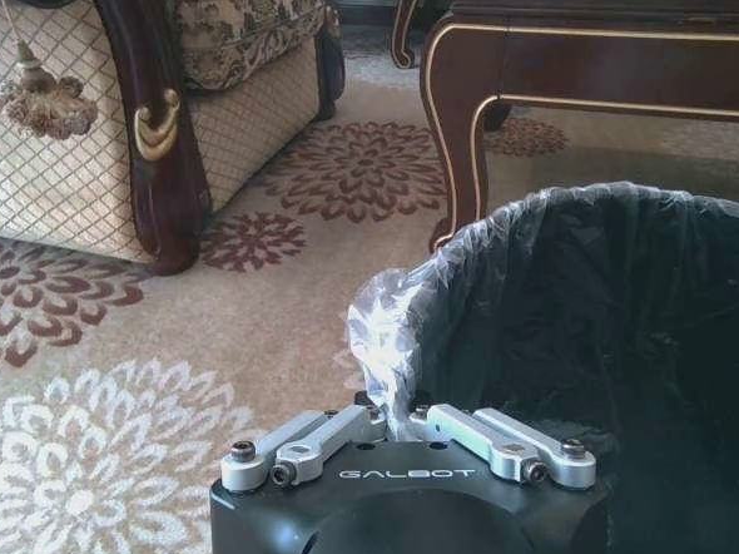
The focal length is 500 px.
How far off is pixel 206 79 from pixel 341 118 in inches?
29.16

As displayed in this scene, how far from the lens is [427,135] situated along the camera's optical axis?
1451mm

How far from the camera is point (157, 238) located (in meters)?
0.841

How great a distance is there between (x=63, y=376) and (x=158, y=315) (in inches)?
6.71

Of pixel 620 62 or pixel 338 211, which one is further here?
pixel 338 211

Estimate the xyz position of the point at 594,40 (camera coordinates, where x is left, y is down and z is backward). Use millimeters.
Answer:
(-303, -319, -670)

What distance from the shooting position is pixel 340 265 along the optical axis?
3.117 ft

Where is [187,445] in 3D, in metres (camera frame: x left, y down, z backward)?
(0.237, 0.220, -0.634)

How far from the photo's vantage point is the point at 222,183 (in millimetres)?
1023

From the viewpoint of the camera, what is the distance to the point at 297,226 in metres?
1.066

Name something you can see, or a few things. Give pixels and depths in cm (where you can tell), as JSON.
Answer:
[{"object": "table leg", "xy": [464, 143], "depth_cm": 81.0}, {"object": "trash bin", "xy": [589, 317]}]

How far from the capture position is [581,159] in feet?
4.282

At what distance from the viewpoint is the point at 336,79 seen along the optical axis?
151.1 cm

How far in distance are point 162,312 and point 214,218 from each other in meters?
0.310

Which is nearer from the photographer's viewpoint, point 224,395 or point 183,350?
point 224,395

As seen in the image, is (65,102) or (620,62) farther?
(620,62)

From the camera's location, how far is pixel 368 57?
7.121 feet

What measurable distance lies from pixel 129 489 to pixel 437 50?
726mm
